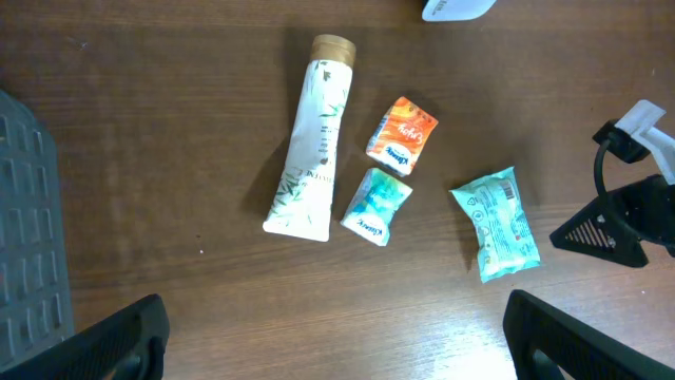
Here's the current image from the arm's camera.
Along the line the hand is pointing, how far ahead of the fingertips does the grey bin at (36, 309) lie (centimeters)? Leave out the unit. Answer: 12.4
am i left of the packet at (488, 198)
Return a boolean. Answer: True
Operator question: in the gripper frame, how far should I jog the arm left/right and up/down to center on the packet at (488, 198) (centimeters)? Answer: right by 17.5, then down by 11.1
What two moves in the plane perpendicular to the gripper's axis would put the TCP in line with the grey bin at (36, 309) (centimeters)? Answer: left by 23.4, then down by 12.6
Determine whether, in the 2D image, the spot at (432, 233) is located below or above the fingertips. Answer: Above
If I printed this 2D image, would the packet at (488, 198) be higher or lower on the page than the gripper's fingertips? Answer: Higher
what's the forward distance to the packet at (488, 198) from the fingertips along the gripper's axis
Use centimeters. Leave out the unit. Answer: 28.2
